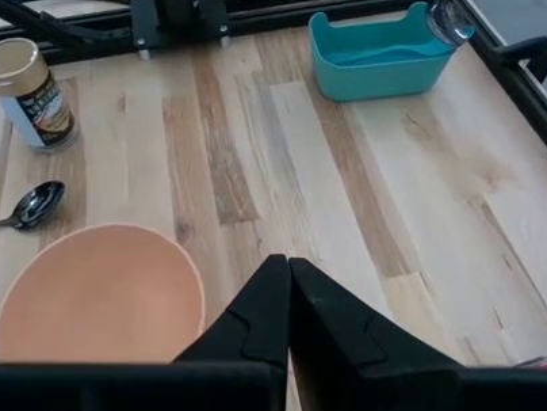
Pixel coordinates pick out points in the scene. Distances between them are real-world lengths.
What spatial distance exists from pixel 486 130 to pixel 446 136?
1.86 inches

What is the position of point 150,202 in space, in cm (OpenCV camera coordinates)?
(-12.6, -0.3, 44.3)

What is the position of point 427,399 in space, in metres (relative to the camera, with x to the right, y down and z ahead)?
(0.014, 0.018, 0.041)

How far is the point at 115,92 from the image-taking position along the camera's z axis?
53.0cm

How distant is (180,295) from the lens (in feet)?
1.136

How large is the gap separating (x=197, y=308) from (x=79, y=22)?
46.3 cm

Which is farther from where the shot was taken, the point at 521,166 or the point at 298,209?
the point at 521,166

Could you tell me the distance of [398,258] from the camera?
413 mm

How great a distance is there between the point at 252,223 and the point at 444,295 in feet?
0.606

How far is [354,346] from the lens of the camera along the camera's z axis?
0.209 feet

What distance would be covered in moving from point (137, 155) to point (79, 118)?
0.097 meters

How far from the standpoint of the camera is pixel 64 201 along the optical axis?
0.442 metres

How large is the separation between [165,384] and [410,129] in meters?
0.501

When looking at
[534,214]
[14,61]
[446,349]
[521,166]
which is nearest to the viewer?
[446,349]

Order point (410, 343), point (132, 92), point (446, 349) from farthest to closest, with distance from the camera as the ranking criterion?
point (132, 92) > point (446, 349) > point (410, 343)

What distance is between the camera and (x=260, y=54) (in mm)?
569

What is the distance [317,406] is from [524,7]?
2494 mm

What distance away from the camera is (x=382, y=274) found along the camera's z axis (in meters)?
0.404

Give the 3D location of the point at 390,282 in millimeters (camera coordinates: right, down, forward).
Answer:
(103, 69, 399)

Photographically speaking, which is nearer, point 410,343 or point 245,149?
point 410,343

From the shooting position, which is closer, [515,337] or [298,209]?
[515,337]

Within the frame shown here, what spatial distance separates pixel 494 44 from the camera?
21.96 inches

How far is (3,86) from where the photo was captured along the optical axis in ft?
1.283
